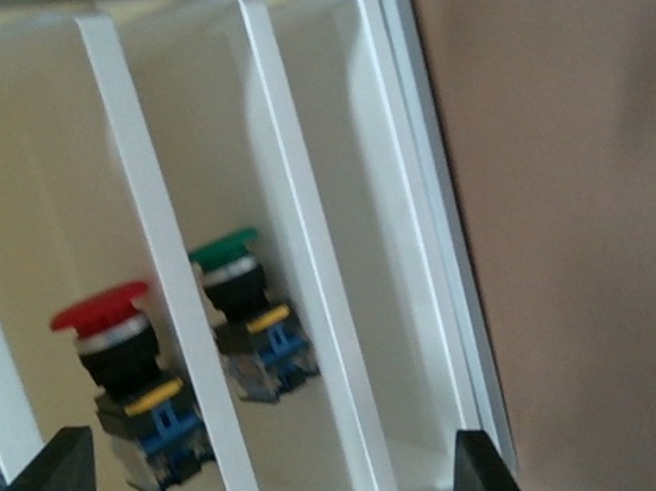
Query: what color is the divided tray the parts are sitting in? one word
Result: White
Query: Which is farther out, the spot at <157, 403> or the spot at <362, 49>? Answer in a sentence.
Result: The spot at <362, 49> is the more distant one.
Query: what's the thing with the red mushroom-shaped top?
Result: It's a push-button switch, the kind used for an emergency stop.
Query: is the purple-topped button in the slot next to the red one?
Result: No, that one's top is green.
